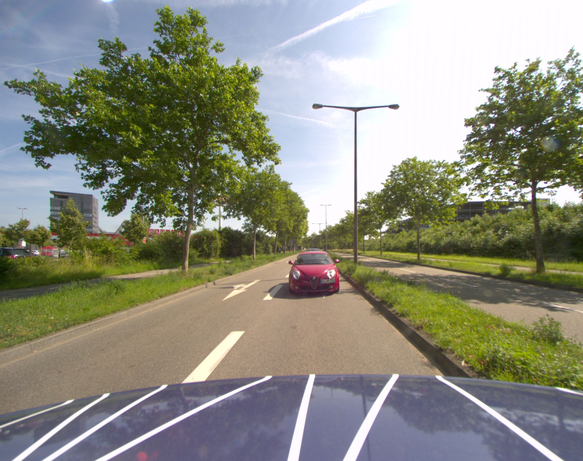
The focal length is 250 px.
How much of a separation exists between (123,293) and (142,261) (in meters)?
15.0

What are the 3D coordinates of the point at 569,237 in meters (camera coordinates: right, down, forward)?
(24.29, 0.59, 19.45)

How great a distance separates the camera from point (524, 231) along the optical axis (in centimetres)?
2568

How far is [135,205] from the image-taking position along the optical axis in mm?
13680

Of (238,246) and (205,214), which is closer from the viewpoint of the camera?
(205,214)

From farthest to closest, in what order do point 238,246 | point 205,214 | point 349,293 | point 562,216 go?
point 238,246
point 562,216
point 205,214
point 349,293

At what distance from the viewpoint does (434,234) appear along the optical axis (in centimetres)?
4695

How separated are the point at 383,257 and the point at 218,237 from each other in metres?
22.2

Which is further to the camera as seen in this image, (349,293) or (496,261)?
(496,261)

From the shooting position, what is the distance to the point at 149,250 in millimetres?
21622

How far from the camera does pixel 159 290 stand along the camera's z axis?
339 inches

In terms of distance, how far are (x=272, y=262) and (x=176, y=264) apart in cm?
930

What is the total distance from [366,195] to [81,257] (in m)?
38.6

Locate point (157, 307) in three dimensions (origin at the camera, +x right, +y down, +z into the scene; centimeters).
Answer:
(-380, 223, 727)

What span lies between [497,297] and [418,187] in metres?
20.8

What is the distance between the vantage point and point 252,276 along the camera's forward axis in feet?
50.7

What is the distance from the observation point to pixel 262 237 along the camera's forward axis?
212 ft

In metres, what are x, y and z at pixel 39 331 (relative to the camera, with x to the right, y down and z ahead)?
(-4.86, 1.98, 5.10)

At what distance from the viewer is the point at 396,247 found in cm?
6319

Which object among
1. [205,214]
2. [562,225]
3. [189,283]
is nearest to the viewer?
[189,283]

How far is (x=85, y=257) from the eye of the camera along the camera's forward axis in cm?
1734

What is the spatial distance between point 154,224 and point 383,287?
1346cm

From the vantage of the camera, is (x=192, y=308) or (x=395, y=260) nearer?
(x=192, y=308)
